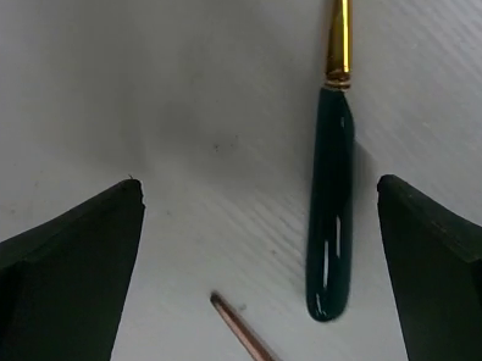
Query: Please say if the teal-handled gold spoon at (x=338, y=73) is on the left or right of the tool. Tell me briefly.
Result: The lateral correction needed for the teal-handled gold spoon at (x=338, y=73) is to the right.
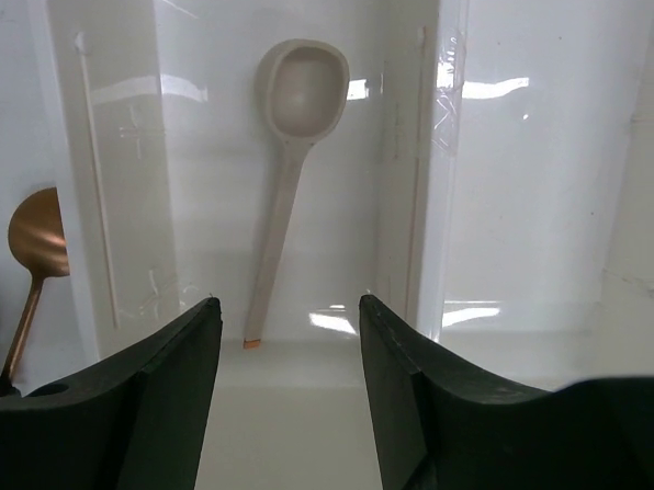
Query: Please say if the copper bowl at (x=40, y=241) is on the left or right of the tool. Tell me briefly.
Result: The lateral correction needed for the copper bowl at (x=40, y=241) is to the left.
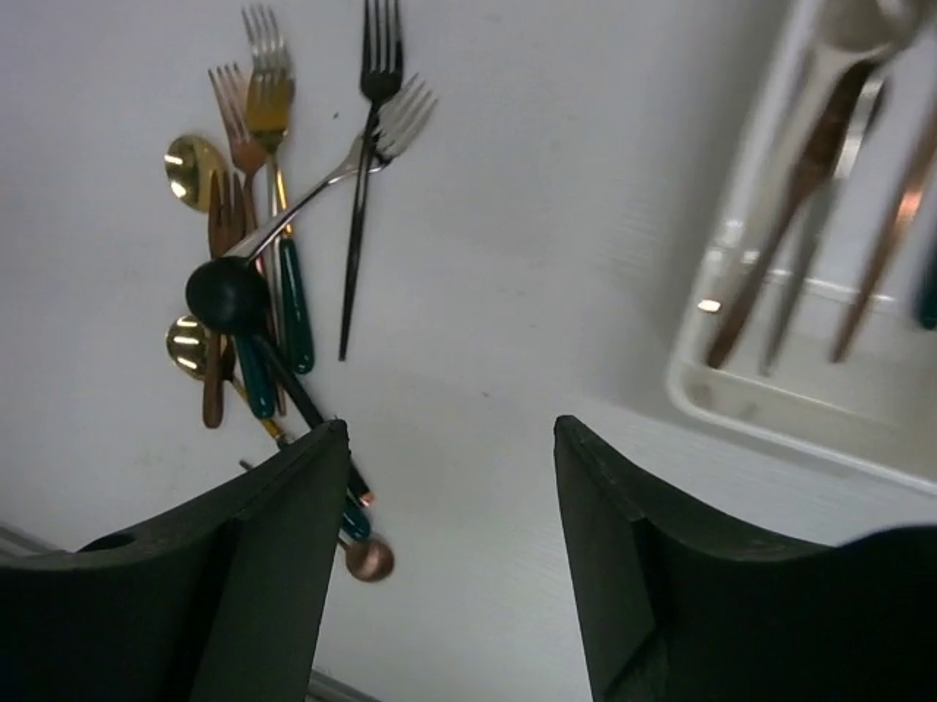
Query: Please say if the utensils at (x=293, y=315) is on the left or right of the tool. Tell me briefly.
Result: The lateral correction needed for the utensils at (x=293, y=315) is to the left.
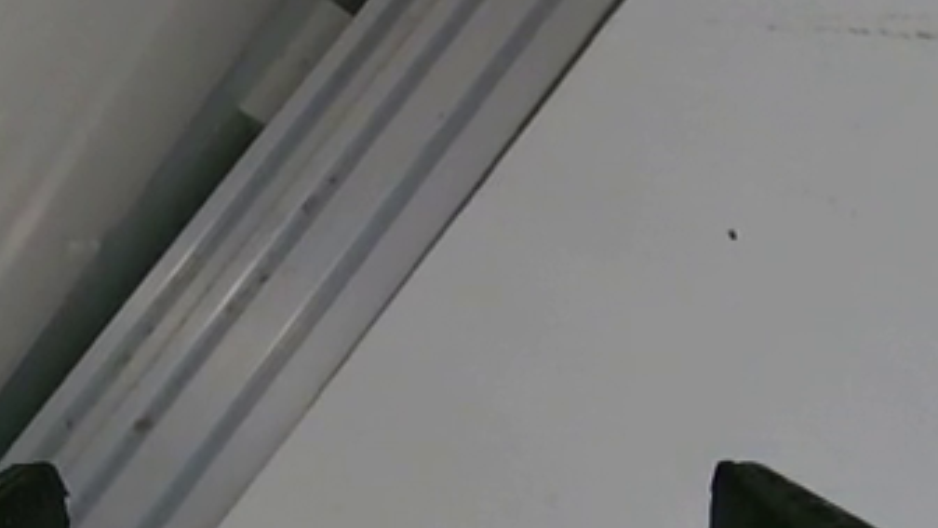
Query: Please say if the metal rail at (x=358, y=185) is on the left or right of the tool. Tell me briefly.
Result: The lateral correction needed for the metal rail at (x=358, y=185) is to the left.
